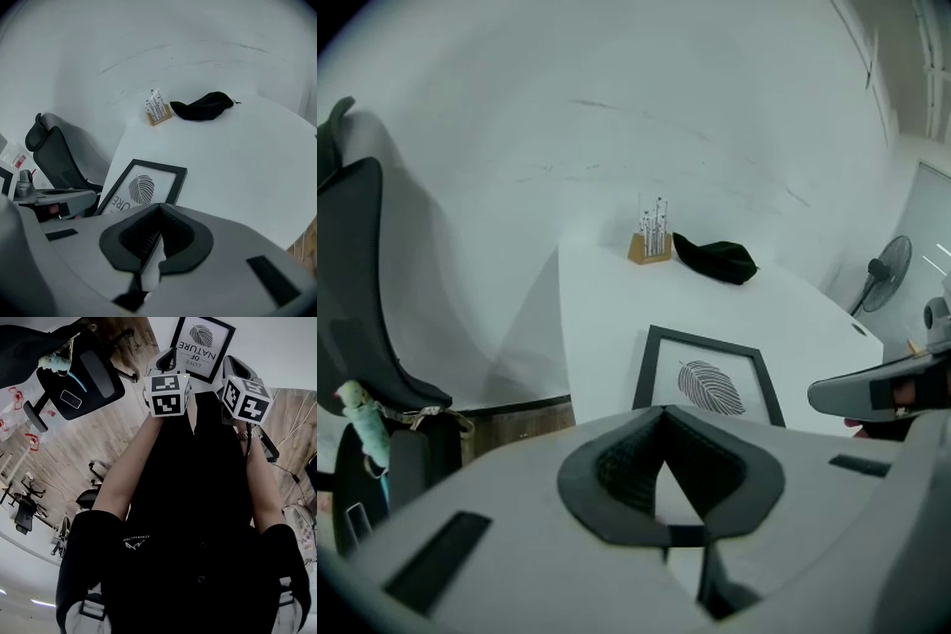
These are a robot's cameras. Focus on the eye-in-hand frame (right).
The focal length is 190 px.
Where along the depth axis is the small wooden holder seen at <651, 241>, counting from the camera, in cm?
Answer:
~40 cm.
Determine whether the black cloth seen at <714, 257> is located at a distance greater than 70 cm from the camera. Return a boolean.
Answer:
False
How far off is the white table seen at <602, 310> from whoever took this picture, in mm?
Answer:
~261 mm.
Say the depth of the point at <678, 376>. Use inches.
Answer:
~7 in.
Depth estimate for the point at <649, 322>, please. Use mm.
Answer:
~254 mm.
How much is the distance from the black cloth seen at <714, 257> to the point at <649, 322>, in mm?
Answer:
~272 mm.
